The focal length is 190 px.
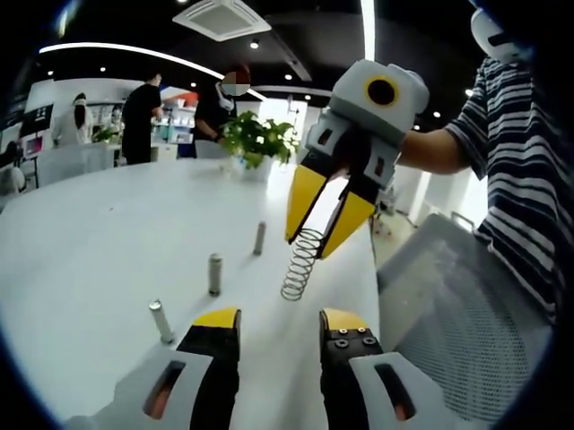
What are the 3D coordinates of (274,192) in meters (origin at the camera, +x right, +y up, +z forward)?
(-0.035, 0.120, 0.748)

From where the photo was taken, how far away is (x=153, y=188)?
1.689 feet

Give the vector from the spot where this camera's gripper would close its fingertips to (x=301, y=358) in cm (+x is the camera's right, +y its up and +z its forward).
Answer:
(1.5, -8.1, 4.1)

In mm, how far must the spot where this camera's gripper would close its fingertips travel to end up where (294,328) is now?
102

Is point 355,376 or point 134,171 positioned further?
point 134,171

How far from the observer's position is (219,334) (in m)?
0.075

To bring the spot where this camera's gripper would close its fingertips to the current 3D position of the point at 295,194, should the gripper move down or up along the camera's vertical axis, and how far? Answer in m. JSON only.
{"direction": "up", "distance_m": 0.075}

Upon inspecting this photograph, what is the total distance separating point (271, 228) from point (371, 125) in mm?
319

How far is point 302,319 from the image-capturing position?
21.0 cm

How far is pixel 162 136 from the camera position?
313.2 cm

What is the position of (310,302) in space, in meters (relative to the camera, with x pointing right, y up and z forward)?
(0.037, -0.108, 0.240)

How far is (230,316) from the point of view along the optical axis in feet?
0.295

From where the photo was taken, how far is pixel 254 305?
0.215 m

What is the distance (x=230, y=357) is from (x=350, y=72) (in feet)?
0.670

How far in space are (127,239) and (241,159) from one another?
65.9cm

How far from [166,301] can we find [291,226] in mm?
185

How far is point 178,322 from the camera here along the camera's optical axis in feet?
0.525

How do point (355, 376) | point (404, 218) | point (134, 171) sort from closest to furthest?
point (355, 376)
point (134, 171)
point (404, 218)

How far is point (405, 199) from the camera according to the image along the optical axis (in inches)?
166.85

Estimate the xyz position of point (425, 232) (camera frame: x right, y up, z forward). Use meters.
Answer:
(0.263, -0.019, 0.280)

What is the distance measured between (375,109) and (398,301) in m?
0.286

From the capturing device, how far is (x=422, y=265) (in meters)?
0.256

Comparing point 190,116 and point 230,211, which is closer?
point 230,211

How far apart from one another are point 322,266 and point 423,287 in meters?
0.184

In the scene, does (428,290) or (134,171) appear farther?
(134,171)

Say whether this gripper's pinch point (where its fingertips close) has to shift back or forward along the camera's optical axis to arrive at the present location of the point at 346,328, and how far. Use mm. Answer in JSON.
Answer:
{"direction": "back", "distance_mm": 35}

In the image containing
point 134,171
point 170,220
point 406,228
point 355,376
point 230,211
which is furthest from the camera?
point 406,228
